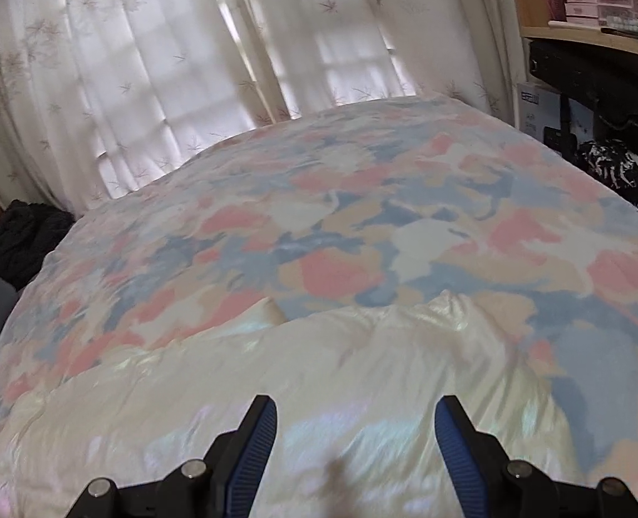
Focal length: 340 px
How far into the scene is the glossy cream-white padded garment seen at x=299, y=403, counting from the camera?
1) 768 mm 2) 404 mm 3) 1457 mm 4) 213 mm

4

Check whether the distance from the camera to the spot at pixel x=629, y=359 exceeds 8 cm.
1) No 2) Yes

2

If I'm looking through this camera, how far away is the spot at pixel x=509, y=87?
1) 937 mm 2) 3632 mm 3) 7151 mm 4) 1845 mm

1

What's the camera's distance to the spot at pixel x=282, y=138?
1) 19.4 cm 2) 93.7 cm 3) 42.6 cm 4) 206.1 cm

2

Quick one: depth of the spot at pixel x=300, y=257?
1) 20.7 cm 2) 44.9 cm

2

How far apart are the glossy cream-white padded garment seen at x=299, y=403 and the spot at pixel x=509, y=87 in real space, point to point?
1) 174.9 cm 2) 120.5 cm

2

